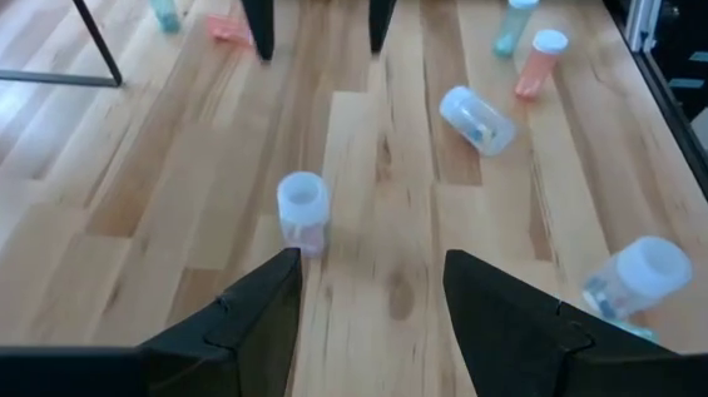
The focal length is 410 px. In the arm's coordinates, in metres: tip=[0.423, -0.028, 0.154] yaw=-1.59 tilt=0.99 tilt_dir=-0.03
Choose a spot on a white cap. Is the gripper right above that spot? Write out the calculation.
White cap: at (654, 264)
Where the gripper would land: (357, 394)
Gap right in the image ≈ 0.167 m
Gap up in the image ≈ 0.056 m
Image right, in the arm's axes = (cos(yaw), sin(yaw)) = (cos(-1.59), sin(-1.59)) = (-0.019, -1.000)
Image up, in the arm's axes = (-sin(yaw), cos(yaw)) = (1.000, -0.019)
Move = gap right × image right + gap up × image up = 0.167 × (-0.019, -1.000) + 0.056 × (1.000, -0.019) = (0.053, -0.168) m
New position = tip + move = (0.423, -0.028) + (0.053, -0.168) = (0.476, -0.196) m
Distance to move = √(0.053² + (-0.168)²) = 0.176 m
Lined up (within 0.02 m)? 0.176 ≥ 0.02, so no
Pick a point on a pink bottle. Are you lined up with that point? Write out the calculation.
Pink bottle: at (550, 43)
Where the gripper would land: (357, 394)
Gap right in the image ≈ 0.166 m
Gap up in the image ≈ 0.260 m
Image right, in the arm's axes = (cos(yaw), sin(yaw)) = (cos(-1.59), sin(-1.59)) = (-0.019, -1.000)
Image up, in the arm's axes = (-sin(yaw), cos(yaw)) = (1.000, -0.019)
Move = gap right × image right + gap up × image up = 0.166 × (-0.019, -1.000) + 0.260 × (1.000, -0.019) = (0.257, -0.171) m
New position = tip + move = (0.423, -0.028) + (0.257, -0.171) = (0.680, -0.199) m
Distance to move = √(0.257² + (-0.171)²) = 0.309 m
Lined up (within 0.02 m)? 0.309 ≥ 0.02, so no
